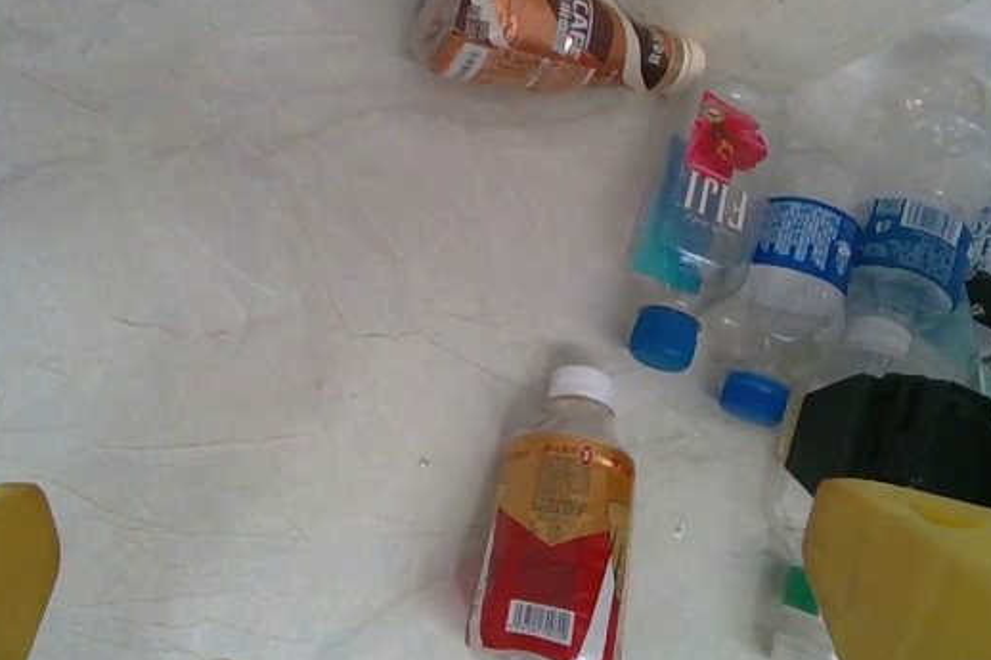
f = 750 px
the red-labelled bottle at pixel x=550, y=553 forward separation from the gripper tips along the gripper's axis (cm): 14.2
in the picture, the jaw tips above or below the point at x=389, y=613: above
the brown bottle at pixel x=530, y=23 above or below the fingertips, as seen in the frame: above
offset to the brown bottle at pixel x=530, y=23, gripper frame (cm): 5.2 to the right, 0.7 up and 30.1 forward
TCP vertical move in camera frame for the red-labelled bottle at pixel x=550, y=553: down
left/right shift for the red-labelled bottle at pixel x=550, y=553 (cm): 4.9 to the right
